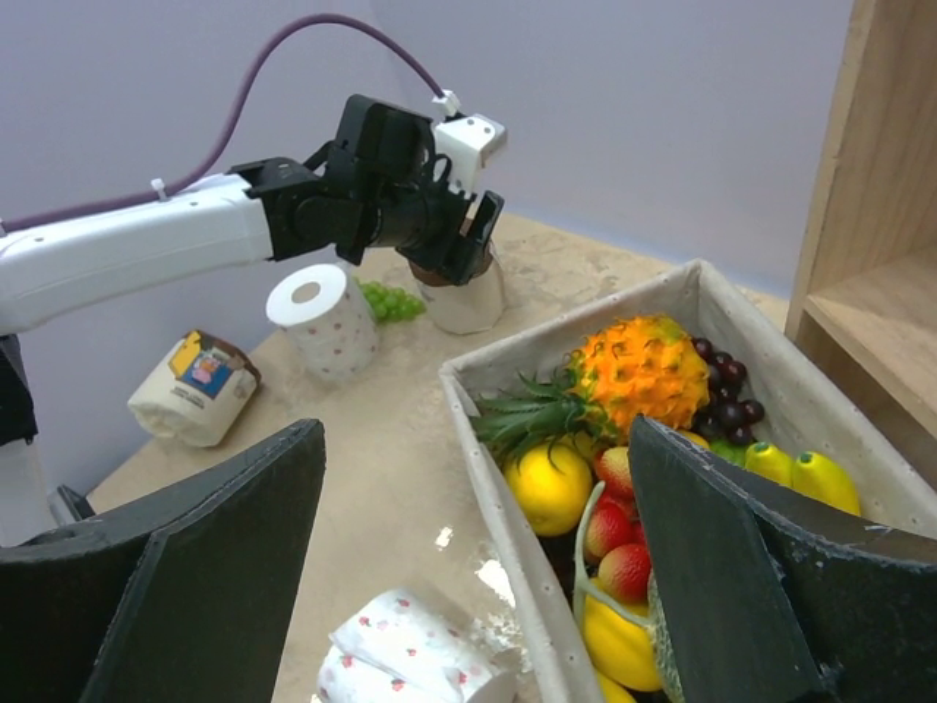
1. Which thirds line could the pineapple reach without crossing the centre of the frame: left or right?
Right.
2. If the image were mistakenly rotated a full 360 degrees, which side of centre would the pineapple land on, left or right?
Right.
